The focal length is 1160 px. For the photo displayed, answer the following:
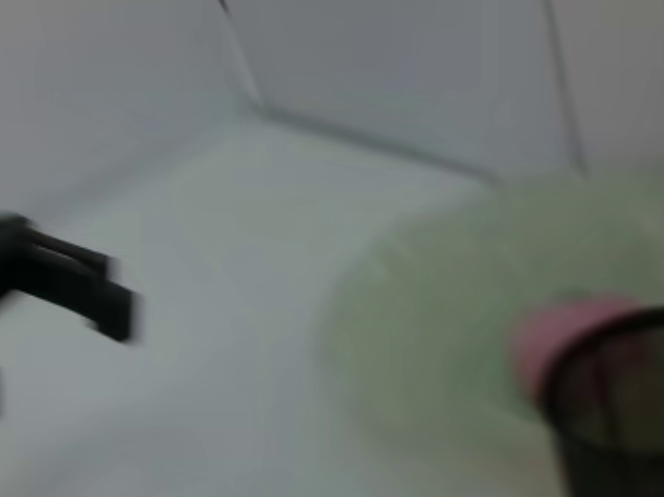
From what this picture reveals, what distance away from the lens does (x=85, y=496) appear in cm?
61.2

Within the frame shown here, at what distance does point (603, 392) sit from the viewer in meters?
0.434

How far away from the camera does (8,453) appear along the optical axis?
67.1 cm

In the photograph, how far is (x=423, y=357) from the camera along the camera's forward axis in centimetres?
60.4

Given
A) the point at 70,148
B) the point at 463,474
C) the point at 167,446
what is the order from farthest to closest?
the point at 70,148
the point at 167,446
the point at 463,474

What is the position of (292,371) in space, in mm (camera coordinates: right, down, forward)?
(-22, 70, 660)

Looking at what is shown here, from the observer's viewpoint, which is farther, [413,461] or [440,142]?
[440,142]

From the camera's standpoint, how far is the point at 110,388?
0.700m

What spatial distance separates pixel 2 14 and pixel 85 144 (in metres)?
0.124

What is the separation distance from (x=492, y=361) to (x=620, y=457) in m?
0.201

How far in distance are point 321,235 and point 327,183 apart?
0.079 m

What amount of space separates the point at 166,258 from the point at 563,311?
0.372 metres

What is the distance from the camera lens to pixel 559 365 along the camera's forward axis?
42.5 cm

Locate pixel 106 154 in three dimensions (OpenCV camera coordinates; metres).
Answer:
(-0.189, -0.079, 0.975)

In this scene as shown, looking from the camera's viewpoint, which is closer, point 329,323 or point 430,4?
point 329,323

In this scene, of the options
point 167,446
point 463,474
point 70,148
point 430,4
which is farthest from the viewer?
point 70,148

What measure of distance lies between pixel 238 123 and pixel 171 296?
0.898 feet

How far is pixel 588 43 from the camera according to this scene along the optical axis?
0.643 metres

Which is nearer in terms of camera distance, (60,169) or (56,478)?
(56,478)

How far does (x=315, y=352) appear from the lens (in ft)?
2.192

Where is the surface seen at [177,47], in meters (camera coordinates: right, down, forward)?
(-0.129, -0.168, 0.978)

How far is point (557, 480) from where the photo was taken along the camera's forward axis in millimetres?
520

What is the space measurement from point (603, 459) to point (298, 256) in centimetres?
41.4
